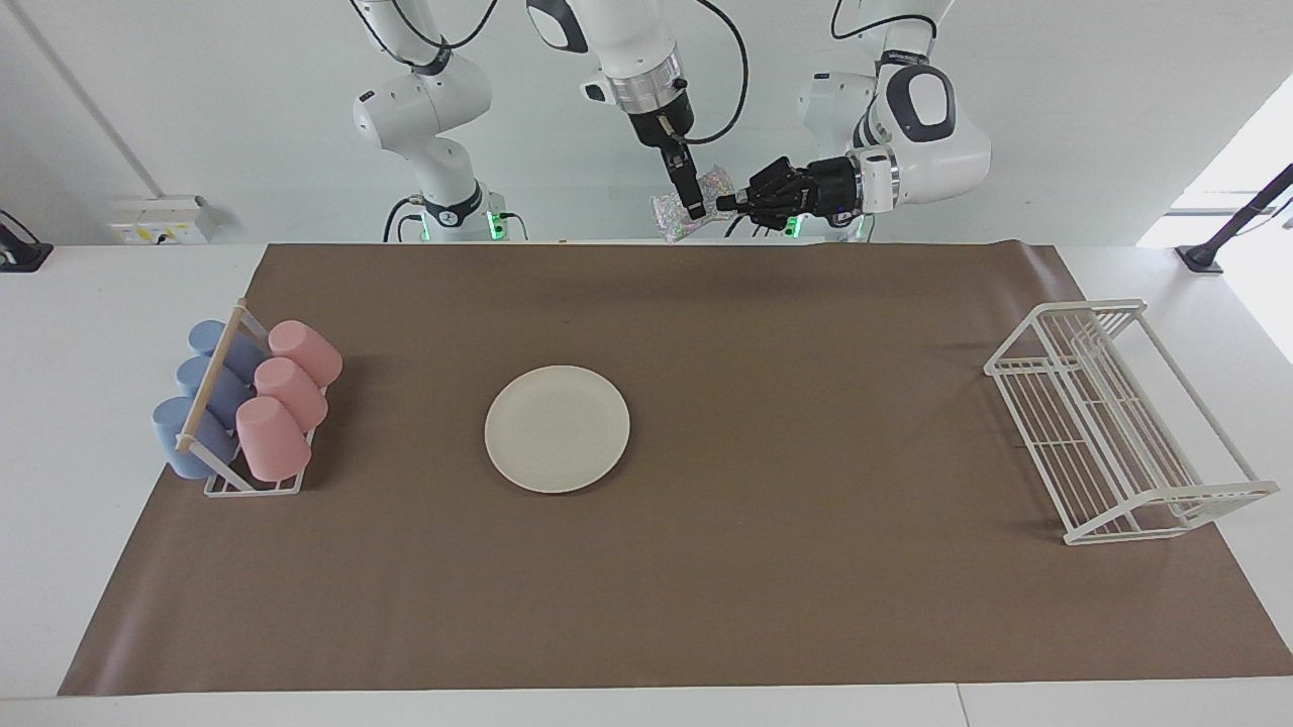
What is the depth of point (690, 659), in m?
0.805
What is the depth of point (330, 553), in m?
0.877
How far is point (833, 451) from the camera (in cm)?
98.9
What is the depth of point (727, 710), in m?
0.770
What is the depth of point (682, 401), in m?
1.038
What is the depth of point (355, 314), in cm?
113.3
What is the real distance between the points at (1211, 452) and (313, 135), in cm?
210.7
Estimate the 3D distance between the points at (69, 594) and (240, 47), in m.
1.289
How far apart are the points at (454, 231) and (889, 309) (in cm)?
89.5
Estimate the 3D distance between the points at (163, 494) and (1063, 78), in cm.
220.1
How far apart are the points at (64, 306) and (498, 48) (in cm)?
105.2
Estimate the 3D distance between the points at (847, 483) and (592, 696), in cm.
47.6
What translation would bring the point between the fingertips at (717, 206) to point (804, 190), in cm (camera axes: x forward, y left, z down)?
-2.2, -11.2, -1.6
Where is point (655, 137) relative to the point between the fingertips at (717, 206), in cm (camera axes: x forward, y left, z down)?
-10.2, 8.6, -5.6
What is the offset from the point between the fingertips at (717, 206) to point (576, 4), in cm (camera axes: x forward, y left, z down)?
-21.6, 16.7, -14.9
